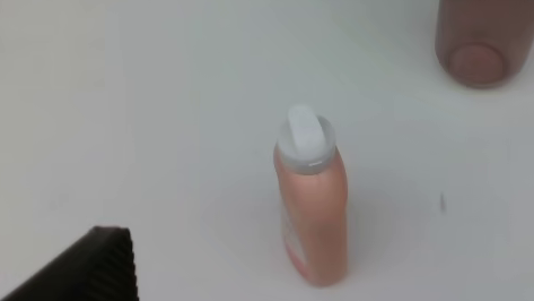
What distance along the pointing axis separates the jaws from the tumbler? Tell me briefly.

Approximately 29 centimetres.

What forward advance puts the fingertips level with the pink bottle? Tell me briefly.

That'd be 17 centimetres.

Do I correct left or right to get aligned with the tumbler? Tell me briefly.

I'm going with right.

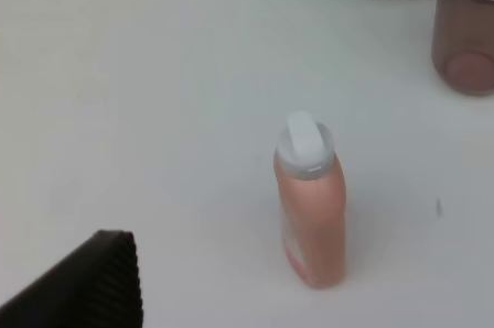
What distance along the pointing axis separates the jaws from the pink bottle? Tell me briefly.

Approximately 17 centimetres.

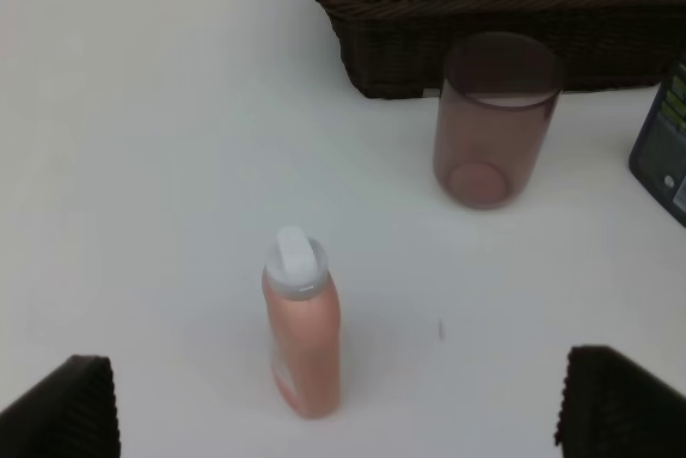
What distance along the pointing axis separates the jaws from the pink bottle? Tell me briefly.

Approximately 17 centimetres.

